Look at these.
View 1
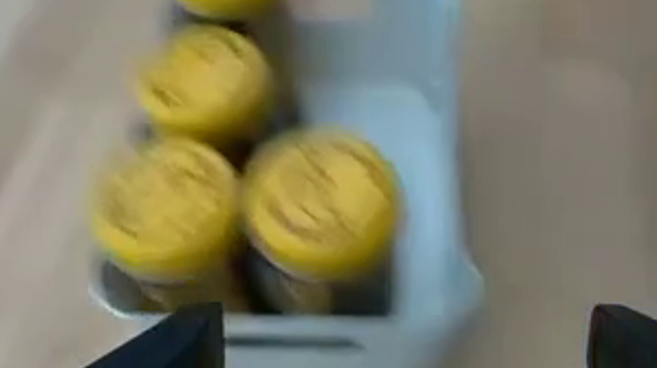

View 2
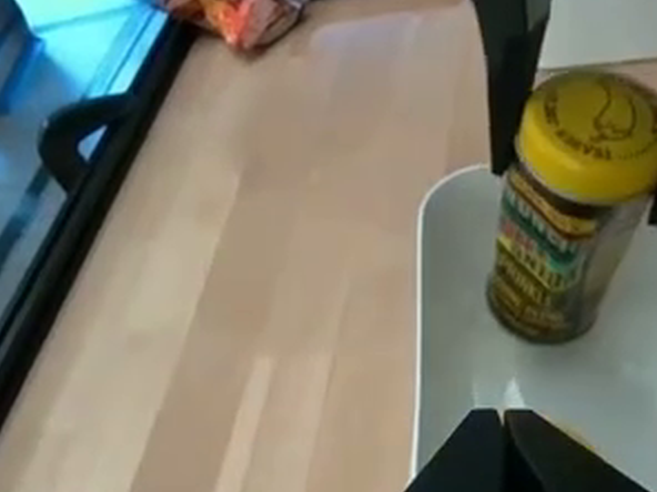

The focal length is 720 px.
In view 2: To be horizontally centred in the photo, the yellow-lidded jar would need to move left.
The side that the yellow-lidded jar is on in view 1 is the left.
